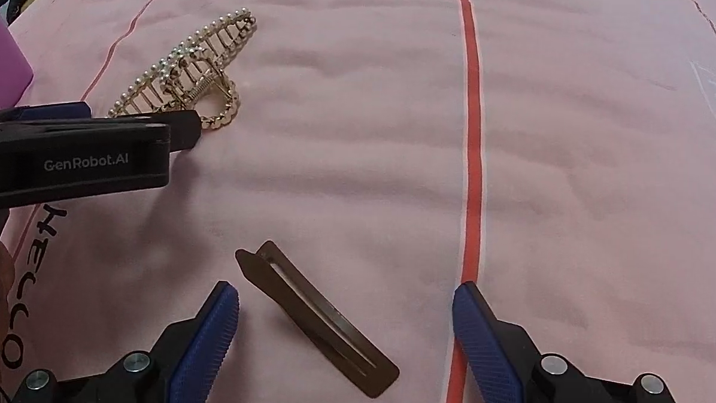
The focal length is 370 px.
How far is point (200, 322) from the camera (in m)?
0.09
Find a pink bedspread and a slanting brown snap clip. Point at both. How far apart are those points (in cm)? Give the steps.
Pink bedspread: at (491, 76), depth ≈ 16.1 cm
Slanting brown snap clip: at (265, 268), depth ≈ 13.4 cm
Difference in the image plane ≈ 13.2 cm
Depth difference = 16.1 - 13.4 = 2.7 cm
Straight-line distance = sqrt(difference in the image plane^2 + depth difference^2) = sqrt(13.2^2 + 2.7^2) = 13.5 cm
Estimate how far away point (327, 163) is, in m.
0.15
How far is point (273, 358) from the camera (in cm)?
11.8
